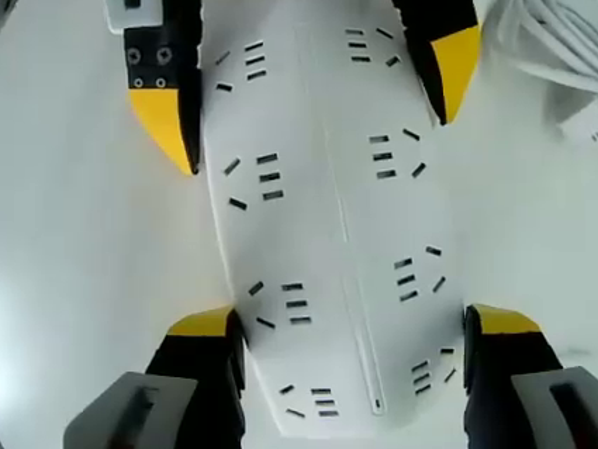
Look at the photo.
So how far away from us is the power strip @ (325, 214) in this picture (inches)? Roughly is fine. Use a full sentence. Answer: The power strip @ (325, 214) appears at a camera distance of 4in.
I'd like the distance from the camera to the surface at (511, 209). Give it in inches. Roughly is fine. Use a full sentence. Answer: Measured from the camera, the surface at (511, 209) is 5in away.
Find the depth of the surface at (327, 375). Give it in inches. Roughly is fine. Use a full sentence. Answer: The distance from the camera to the surface at (327, 375) is 4in.
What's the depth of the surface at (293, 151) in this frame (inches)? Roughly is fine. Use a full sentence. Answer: Along the camera's viewing axis, the surface at (293, 151) is 4in out.
